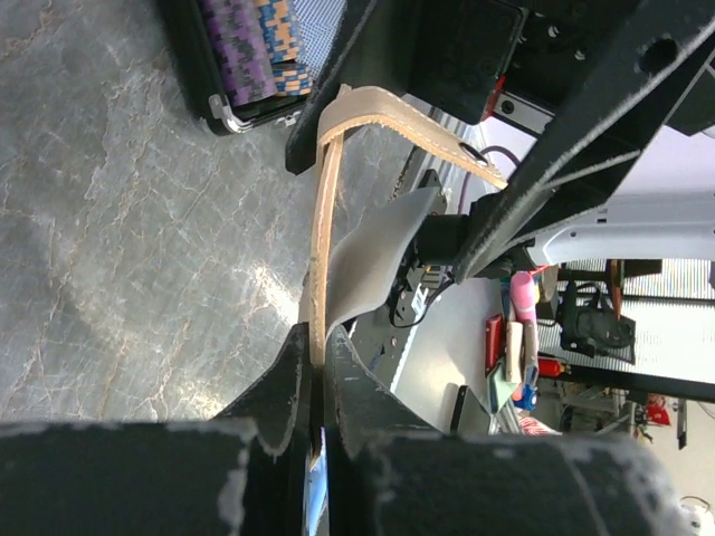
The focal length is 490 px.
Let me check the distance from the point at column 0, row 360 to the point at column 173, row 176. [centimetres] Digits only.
14.5
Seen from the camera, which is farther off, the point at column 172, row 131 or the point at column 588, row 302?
point at column 588, row 302
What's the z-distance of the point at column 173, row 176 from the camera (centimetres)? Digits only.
30.7
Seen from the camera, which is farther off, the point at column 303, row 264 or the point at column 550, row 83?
point at column 303, row 264
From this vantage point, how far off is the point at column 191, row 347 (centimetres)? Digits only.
32.4
